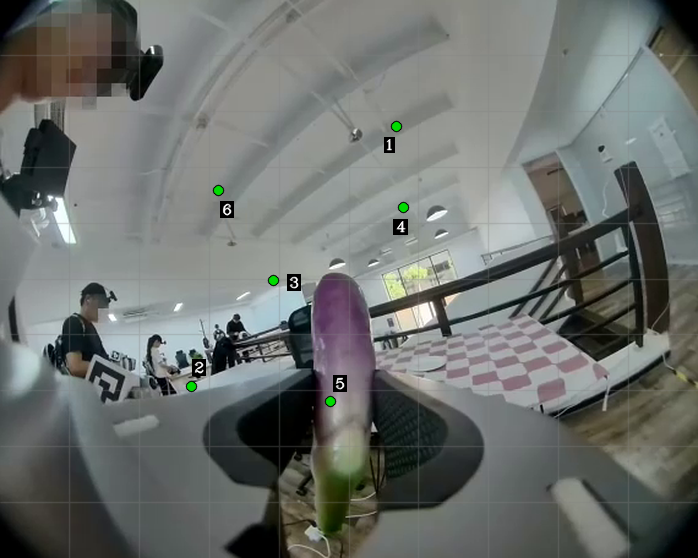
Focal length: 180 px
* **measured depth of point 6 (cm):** 289
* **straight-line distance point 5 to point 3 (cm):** 553
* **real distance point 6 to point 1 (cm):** 354
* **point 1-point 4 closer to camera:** point 1
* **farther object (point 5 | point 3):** point 3
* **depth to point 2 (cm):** 139
